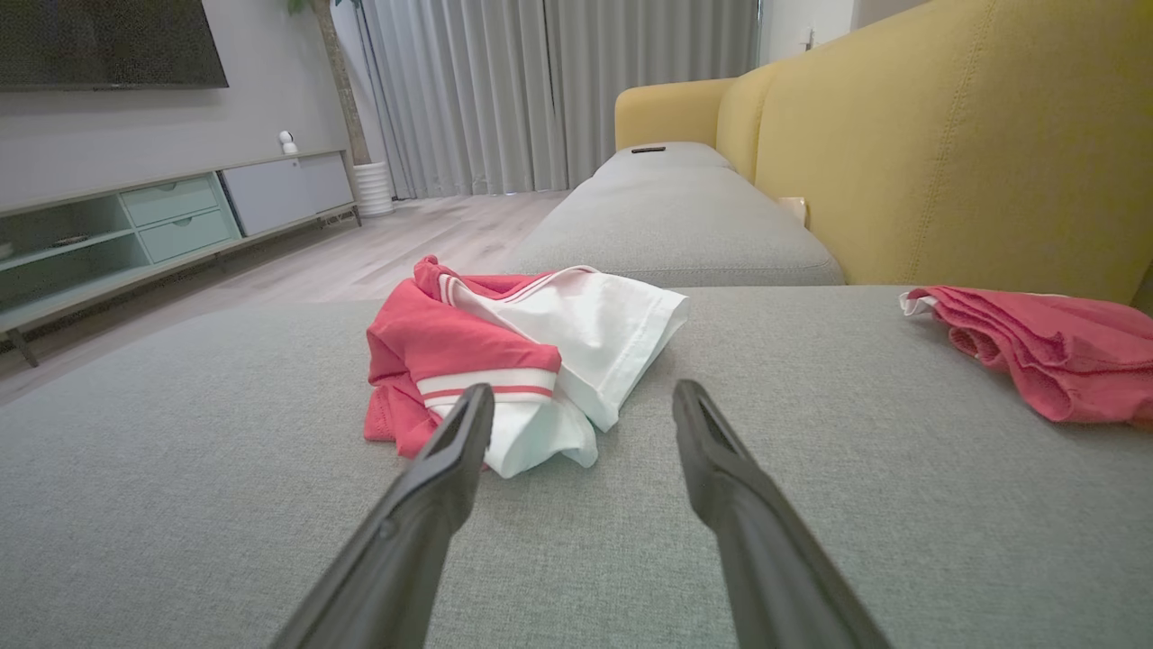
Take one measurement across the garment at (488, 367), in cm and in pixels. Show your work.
True span ≈ 17.8 cm
Opposite edges: (370, 360), (639, 378)
Span in pixels = √((639 − 370)² + (378 − 360)²) = 270 px
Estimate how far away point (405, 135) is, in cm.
382.1
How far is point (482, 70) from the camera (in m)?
3.480
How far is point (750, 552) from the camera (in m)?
0.067
